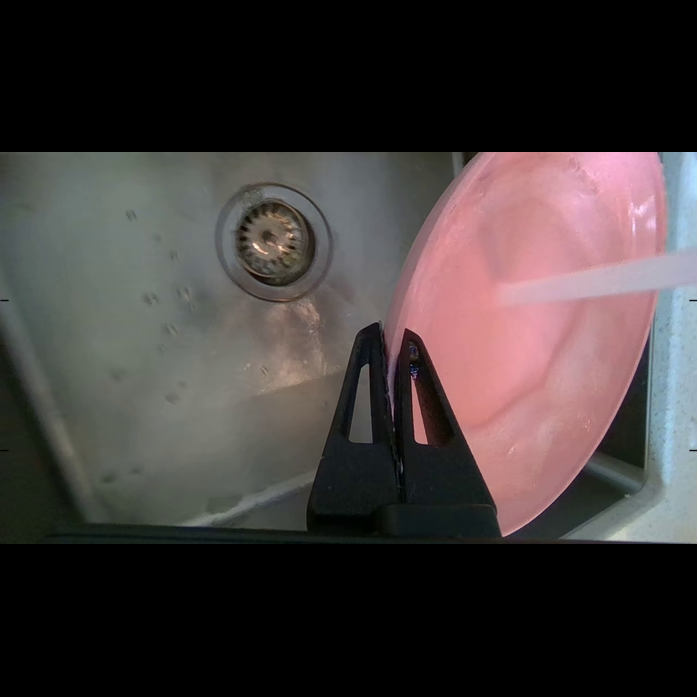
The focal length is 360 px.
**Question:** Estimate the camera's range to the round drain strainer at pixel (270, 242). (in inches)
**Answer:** about 13.9 in

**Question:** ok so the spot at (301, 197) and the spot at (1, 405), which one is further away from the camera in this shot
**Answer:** the spot at (301, 197)

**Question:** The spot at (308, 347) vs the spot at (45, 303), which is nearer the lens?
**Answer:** the spot at (45, 303)

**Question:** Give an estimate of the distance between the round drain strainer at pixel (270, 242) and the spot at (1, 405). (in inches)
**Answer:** about 9.9 in

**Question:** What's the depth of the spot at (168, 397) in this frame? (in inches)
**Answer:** about 13.6 in

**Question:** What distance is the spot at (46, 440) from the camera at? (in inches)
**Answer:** about 11.8 in

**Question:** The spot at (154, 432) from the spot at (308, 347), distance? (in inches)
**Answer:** about 6.9 in

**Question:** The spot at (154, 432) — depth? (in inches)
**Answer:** about 13.6 in

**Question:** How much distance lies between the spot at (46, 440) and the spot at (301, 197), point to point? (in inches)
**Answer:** about 12.7 in

